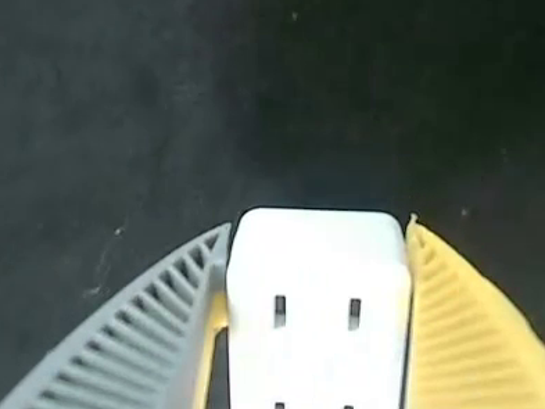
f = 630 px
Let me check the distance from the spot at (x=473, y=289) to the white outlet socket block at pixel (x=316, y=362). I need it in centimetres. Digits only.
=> 3.2
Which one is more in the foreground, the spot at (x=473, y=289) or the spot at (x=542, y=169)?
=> spot at (x=473, y=289)
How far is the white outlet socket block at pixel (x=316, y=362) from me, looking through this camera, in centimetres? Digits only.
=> 11.8
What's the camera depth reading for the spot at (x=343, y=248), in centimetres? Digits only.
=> 11.0
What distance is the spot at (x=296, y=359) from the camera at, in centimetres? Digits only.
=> 11.7
